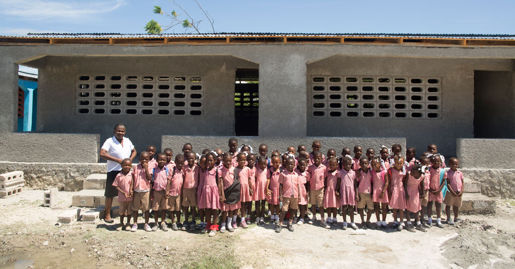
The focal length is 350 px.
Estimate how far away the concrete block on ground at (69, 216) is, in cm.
522.7
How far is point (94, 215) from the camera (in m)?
5.30
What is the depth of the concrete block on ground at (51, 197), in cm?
612.5
